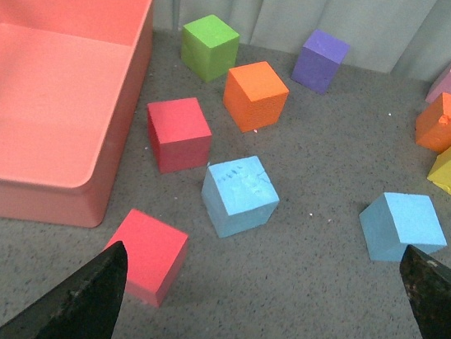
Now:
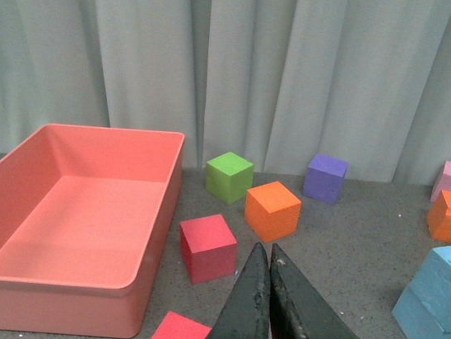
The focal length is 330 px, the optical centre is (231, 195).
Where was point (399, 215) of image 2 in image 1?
[389, 114]
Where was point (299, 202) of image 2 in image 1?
[286, 91]
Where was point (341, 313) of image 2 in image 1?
[310, 215]
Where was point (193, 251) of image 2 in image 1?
[161, 142]
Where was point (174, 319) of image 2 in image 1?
[138, 218]
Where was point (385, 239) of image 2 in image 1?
[369, 140]
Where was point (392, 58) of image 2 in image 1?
out of view
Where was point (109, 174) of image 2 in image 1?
[62, 28]
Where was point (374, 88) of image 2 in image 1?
out of view
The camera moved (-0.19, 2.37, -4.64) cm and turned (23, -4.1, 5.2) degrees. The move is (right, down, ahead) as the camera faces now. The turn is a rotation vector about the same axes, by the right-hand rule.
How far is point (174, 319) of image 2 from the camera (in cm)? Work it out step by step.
Match in image 1: (138, 218)
Lens distortion: small
Corrected for the turn = (138, 218) rotated by (-23, 4.1, -5.2) degrees = (163, 370)
Shift in y = 370 - 319 = 51 px
Pixels from centre = 370 - 195 = 175 px
Depth = (focal length · move down - pixels from centre · move ahead) / shift = (330 · 2.37 - 175 · (-4.64)) / 51 = (782.1 - (-812)) / 51 = 1594.1 / 51 = 31.3 cm
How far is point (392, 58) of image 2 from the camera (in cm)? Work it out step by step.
Match in image 1: out of view, so can't triangulate
Depth ≈ 53.3 cm
